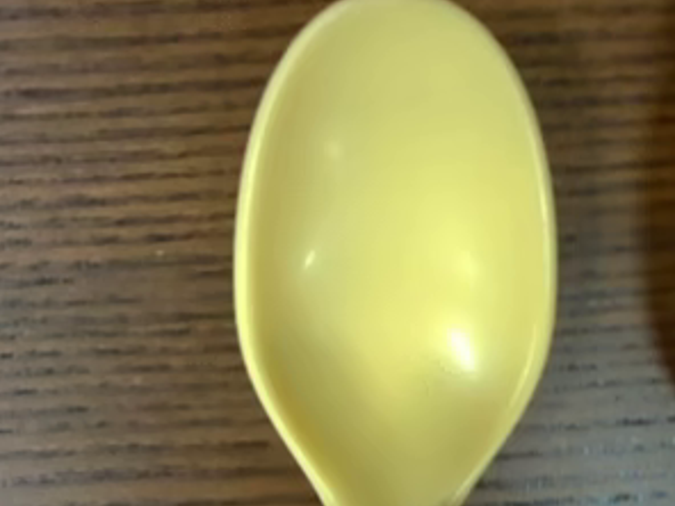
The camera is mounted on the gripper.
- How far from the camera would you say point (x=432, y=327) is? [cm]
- 7.8 cm
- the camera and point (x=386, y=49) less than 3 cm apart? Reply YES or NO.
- NO
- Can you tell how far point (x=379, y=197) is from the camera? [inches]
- 3.0 in
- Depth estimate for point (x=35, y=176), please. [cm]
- 8.1 cm
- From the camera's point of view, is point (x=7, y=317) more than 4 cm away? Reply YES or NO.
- YES
